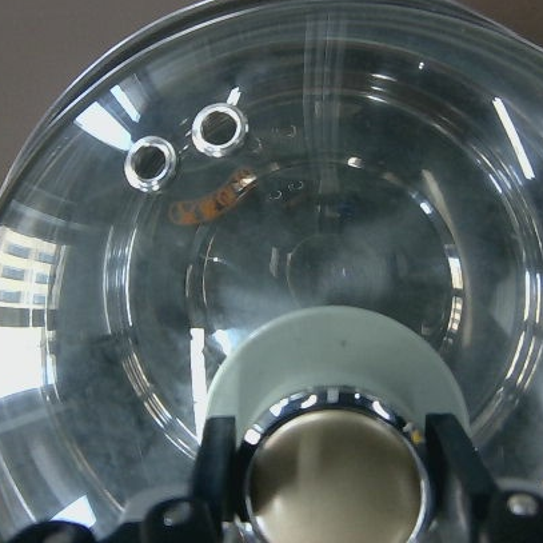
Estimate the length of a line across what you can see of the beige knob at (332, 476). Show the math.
True size ≈ 3.7 cm
Edges: (250, 476), (420, 476)
Size in pixels = 420 - 250 = 170 px
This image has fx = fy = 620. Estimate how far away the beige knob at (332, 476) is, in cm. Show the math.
Depth = focal length * true size / size in pixels = 620 * 3.7 / 170 = 13.5 cm
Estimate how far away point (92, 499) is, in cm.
21.3
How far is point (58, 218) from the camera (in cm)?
20.7
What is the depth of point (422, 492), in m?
0.132
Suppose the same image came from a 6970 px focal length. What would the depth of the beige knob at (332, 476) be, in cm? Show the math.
Depth = focal length * true size / size in pixels = 6970 * 3.7 / 170 = 151.7 cm
